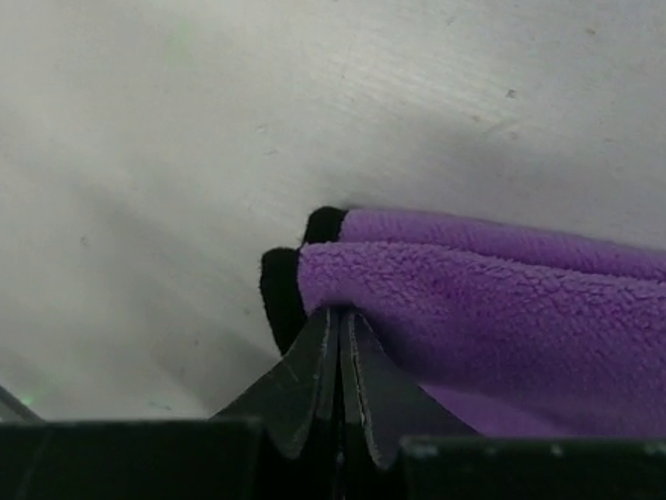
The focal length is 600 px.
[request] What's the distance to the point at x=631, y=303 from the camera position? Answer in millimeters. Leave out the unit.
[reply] 123
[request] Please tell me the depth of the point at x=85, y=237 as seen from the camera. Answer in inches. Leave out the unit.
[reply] 9.8
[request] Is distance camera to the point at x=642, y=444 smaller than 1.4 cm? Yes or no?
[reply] No
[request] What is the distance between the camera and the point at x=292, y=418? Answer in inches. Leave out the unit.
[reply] 3.2
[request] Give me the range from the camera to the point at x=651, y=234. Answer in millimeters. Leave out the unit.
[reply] 130
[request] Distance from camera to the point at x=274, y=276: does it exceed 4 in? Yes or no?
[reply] Yes
